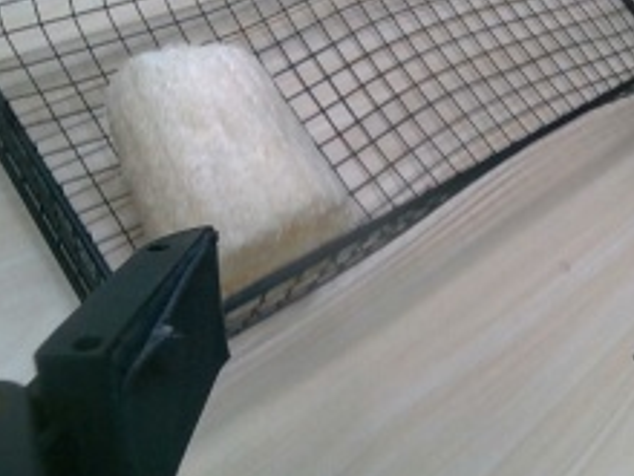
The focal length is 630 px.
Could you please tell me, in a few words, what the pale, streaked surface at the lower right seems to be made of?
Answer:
Wood or a wood-look material
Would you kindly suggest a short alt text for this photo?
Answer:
Beige loofah-like sponge in a black wire basket
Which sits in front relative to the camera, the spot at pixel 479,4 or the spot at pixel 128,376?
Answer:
spot at pixel 128,376
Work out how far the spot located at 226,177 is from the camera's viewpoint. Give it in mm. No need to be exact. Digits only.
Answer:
188
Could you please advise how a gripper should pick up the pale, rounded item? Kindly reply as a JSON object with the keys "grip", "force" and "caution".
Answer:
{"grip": "close the jaws on opposite sides of the item", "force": "gentle to moderate", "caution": "avoid catching the jaws on the nearby rim or mesh"}
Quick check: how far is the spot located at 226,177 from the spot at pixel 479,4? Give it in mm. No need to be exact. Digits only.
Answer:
219
